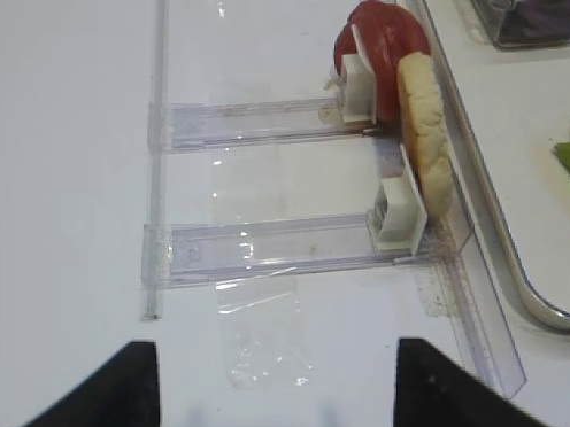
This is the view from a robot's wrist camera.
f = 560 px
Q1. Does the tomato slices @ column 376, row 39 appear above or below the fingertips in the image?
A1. The tomato slices @ column 376, row 39 appears above the fingertips in the image.

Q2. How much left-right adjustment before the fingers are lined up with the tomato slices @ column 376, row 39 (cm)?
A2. 6.2 centimetres right, approximately.

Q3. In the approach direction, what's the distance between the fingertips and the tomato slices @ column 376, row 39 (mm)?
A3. 252 millimetres forward.

